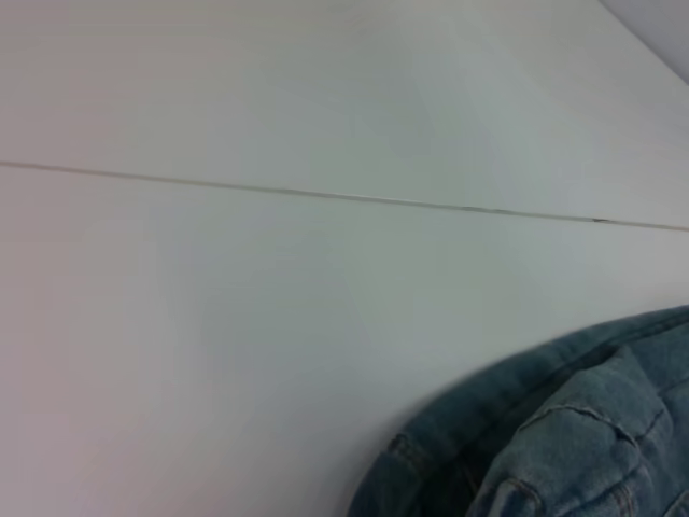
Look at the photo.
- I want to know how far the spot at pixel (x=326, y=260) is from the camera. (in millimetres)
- 363 mm
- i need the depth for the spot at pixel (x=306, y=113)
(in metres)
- 0.466 m
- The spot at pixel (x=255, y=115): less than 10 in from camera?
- no
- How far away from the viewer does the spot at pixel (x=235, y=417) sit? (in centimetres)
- 27.1 cm
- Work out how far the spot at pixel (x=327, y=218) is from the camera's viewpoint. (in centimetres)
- 39.1 cm
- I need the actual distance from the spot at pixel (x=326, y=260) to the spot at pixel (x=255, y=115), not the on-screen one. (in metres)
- 0.131 m
